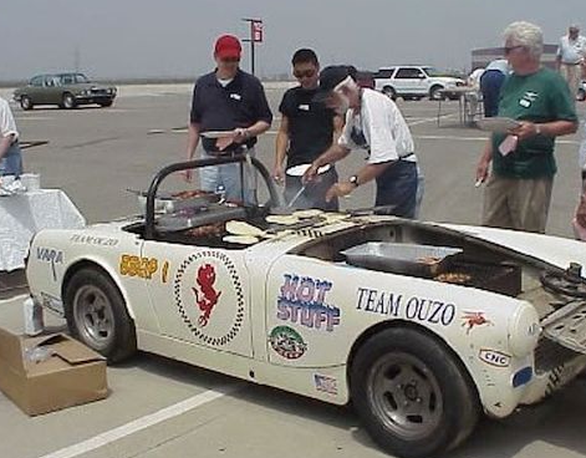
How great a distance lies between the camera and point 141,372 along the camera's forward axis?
464 cm

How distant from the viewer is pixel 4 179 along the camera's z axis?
662 centimetres

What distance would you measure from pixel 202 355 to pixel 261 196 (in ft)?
5.74

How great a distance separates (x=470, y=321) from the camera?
10.2ft

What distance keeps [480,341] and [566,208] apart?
6565mm

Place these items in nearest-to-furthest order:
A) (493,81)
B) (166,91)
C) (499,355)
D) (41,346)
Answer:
1. (499,355)
2. (41,346)
3. (493,81)
4. (166,91)

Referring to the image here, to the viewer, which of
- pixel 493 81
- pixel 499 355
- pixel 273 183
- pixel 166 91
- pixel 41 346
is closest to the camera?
pixel 499 355

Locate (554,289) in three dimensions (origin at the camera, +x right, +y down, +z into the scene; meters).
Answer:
(1.24, 0.29, 3.83)

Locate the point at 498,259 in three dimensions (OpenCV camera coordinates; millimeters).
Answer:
(1070, 159, 4206)

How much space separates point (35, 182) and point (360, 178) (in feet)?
10.5

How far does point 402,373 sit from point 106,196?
8084 millimetres

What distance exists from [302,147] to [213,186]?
0.71 metres

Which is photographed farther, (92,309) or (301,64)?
(301,64)

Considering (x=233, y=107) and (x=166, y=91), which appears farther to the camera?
(x=166, y=91)

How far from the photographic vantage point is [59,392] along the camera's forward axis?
13.5 feet

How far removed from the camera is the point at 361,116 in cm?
488

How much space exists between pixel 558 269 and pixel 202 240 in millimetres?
1884

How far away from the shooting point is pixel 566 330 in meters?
3.34

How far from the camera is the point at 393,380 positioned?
3.43m

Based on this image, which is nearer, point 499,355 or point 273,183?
point 499,355

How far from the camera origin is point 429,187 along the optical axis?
10851 millimetres

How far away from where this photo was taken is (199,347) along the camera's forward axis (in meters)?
4.10

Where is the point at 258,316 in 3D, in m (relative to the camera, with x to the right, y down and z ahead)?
(-0.16, 0.41, 3.79)
